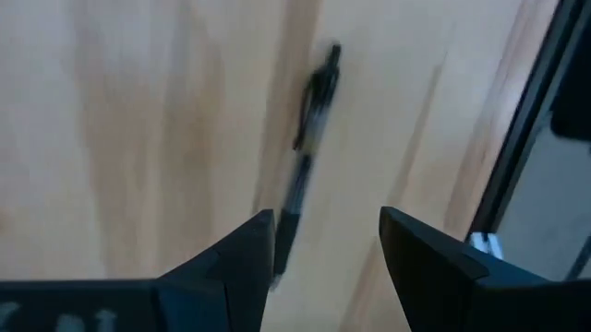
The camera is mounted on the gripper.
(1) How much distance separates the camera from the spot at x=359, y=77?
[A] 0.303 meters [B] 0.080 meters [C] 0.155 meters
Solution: [C]
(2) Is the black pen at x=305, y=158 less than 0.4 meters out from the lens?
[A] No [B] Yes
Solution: [B]
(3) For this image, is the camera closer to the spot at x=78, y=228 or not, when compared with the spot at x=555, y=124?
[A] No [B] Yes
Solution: [B]
